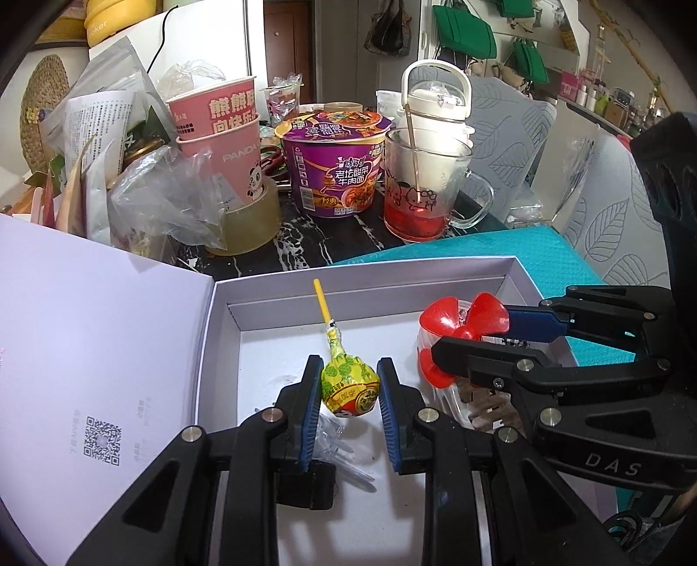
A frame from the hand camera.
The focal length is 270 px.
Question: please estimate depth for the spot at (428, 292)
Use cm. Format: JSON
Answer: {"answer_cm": 19.1}

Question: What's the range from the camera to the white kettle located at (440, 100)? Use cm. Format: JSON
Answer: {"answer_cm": 24.0}

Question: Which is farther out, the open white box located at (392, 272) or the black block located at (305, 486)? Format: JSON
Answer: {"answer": "open white box"}

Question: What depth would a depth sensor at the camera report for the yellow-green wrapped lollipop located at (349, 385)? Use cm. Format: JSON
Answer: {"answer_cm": 10.2}

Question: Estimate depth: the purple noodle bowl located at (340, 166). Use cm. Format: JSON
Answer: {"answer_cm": 25.2}

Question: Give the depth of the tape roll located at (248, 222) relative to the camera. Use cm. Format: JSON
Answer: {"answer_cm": 25.5}

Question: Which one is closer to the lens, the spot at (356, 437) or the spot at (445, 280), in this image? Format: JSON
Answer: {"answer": "spot at (356, 437)"}

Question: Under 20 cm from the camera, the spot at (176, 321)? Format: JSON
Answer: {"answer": true}

